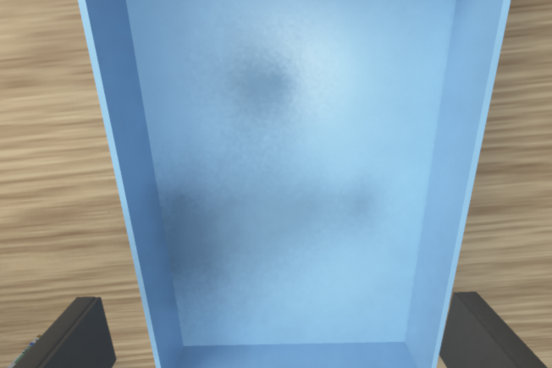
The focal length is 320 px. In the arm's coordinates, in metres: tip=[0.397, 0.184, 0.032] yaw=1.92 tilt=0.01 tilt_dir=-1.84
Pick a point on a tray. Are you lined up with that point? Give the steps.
Tray: at (295, 165)
Where the gripper would land: (279, 187)
Error right in the picture ~ 0.010 m
Error up in the picture ~ 0.016 m
Picture right, in the arm's axes = (cos(yaw), sin(yaw)) = (cos(1.92), sin(1.92)) = (-0.342, 0.940)
Picture up, in the arm's axes = (-sin(yaw), cos(yaw)) = (-0.940, -0.342)
Move = error right * picture right + error up * picture up = 0.010 * (-0.342, 0.940) + 0.016 * (-0.940, -0.342) = (-0.018, 0.004) m
Target = tip + move = (0.397, 0.184) + (-0.018, 0.004) = (0.379, 0.188) m
Distance to move = sqrt((-0.018)**2 + 0.004**2) = 0.018 m
Lined up (within 0.02 m)? 0.018 < 0.02, so yes
